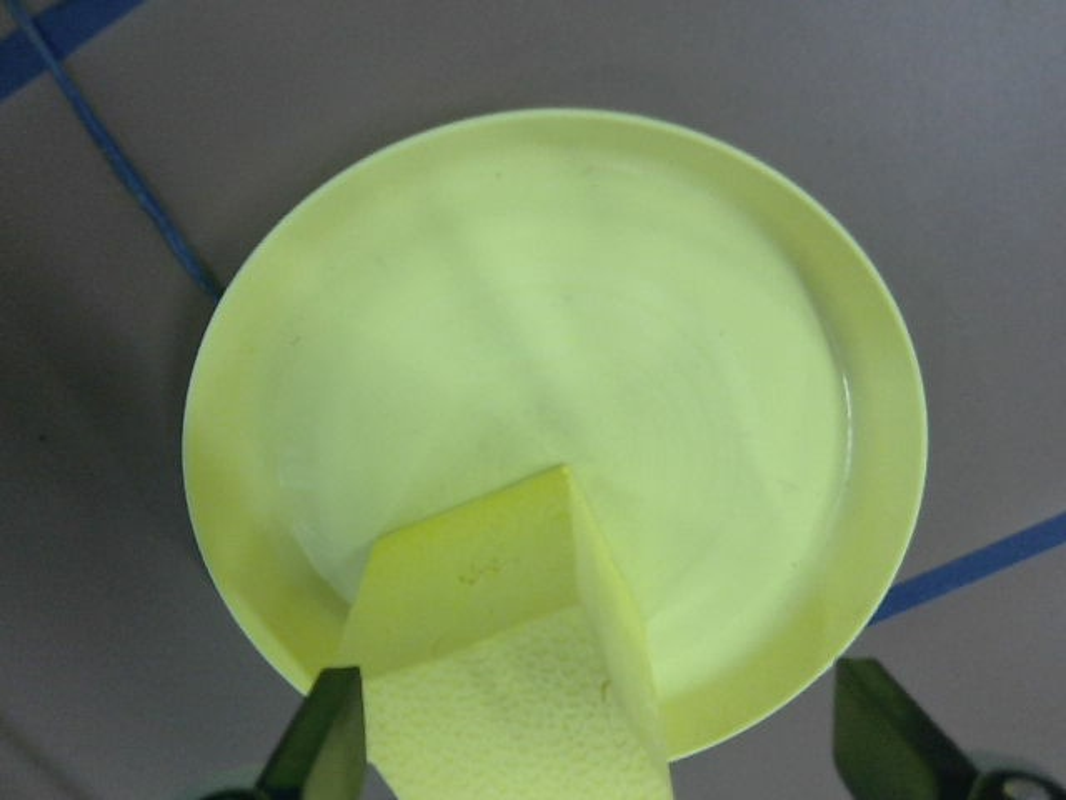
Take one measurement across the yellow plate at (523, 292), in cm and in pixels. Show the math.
Real size ≈ 20.7 cm
Edges: (201, 354), (921, 484)
Size in pixels = √((921 − 201)² + (484 − 354)²) = 732 px
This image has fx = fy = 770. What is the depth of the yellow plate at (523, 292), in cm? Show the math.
Depth = focal length × real size ÷ size in pixels = 770 × 20.7 ÷ 732 = 21.8 cm
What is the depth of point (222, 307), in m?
0.204
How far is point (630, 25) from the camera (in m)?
0.192
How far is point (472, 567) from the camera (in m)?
0.198
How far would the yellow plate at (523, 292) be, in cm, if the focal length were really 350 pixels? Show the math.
Depth = focal length × real size ÷ size in pixels = 350 × 20.7 ÷ 732 = 9.9 cm
